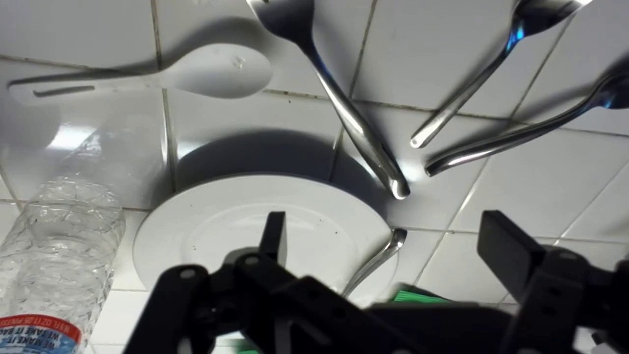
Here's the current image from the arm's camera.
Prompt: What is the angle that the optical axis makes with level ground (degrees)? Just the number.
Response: 49

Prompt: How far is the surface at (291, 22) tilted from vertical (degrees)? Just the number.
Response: 86

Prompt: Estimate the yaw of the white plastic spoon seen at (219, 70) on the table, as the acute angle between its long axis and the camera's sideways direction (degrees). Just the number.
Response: 3

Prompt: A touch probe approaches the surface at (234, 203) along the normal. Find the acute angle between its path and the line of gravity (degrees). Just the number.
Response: 16

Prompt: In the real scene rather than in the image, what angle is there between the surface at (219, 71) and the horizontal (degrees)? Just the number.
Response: 3

